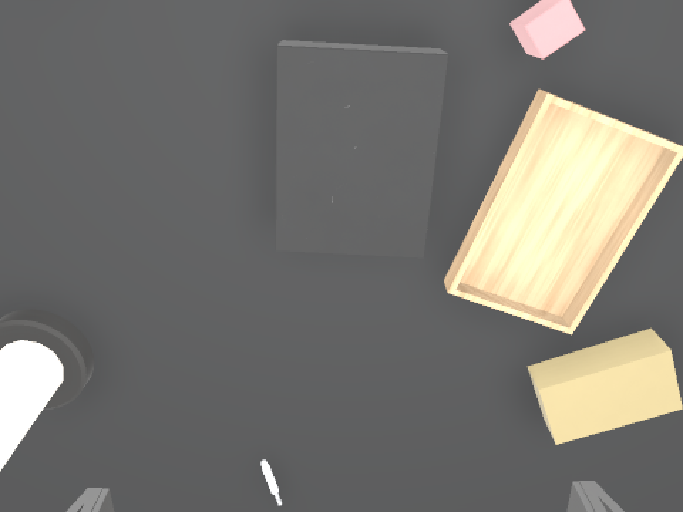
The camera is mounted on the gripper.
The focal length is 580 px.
What depth would a depth sensor at the camera report for the plug located at column 271, row 481 (millimeters)? Just the number.
551
Depth estimate for the block located at column 547, row 27, please. [millimeters] Just the number.
357
How far is the tray located at column 559, row 212 from where the picture was taken (millimeters)? Just the number.
443
How far is it from the spot at column 360, row 435 over to the spot at column 525, row 424 (millimeters)? Just the number.
150
Give me the range from the camera to the spot at column 525, row 424. [millimeters] Just the number.
531
